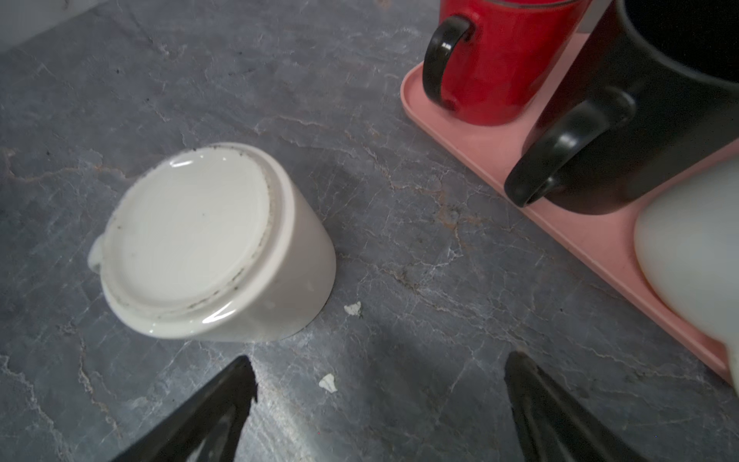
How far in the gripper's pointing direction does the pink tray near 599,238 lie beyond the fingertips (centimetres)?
8.6 centimetres
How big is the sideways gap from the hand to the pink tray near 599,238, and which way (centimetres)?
14.6 centimetres right
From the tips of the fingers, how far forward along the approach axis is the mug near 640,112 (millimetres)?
57 millimetres
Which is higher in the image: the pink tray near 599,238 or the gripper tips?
the pink tray near 599,238
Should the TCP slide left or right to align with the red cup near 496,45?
right
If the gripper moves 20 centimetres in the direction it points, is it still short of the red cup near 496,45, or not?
no
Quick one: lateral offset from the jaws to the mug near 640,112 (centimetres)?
11.4 centimetres right
